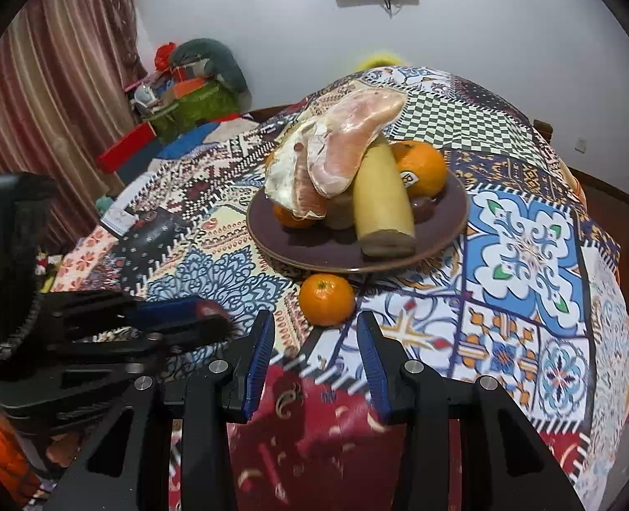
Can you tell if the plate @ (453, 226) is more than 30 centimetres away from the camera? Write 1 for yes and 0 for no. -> 0
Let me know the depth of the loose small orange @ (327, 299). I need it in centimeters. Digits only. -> 14.6
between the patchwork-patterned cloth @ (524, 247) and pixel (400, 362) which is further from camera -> patchwork-patterned cloth @ (524, 247)
